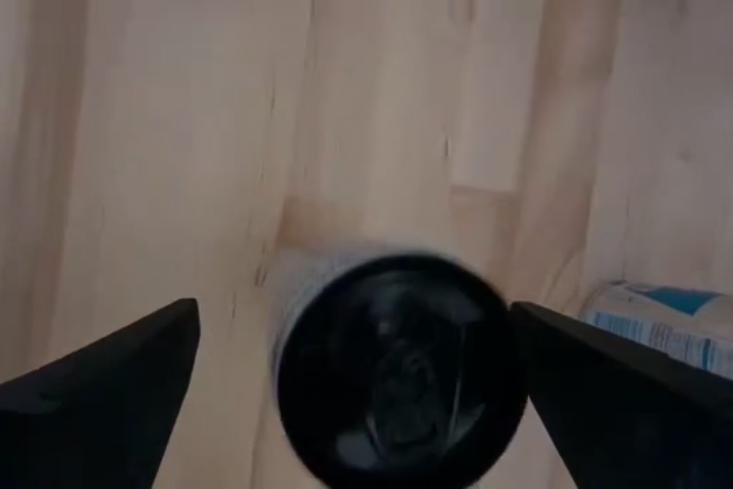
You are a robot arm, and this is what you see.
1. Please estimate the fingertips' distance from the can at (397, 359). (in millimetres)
13 millimetres
